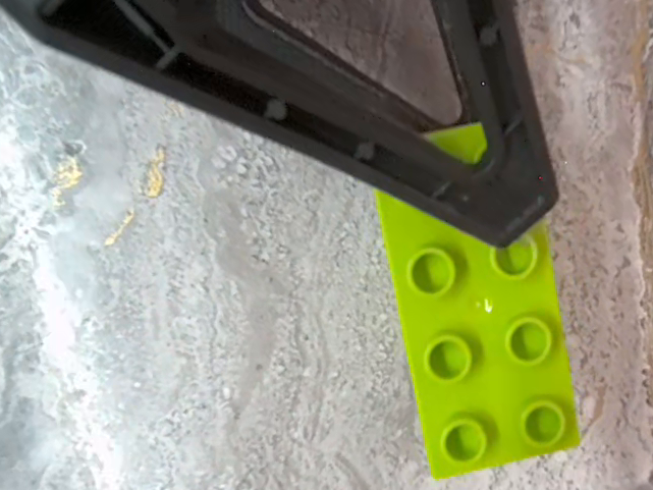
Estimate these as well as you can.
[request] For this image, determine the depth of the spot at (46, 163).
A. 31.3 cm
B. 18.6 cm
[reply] B
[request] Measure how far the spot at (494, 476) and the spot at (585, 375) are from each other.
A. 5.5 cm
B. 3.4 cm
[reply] B
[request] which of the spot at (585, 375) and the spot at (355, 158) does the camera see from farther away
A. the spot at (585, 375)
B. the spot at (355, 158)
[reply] A
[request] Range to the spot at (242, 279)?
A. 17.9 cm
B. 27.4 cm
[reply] A
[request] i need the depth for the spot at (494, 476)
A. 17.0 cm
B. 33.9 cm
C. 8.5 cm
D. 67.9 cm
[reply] A
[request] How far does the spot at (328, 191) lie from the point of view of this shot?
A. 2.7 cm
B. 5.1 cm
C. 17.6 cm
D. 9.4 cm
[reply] C
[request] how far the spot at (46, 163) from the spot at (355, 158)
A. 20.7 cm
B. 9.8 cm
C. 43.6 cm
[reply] B
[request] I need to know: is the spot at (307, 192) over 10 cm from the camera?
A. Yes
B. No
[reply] A
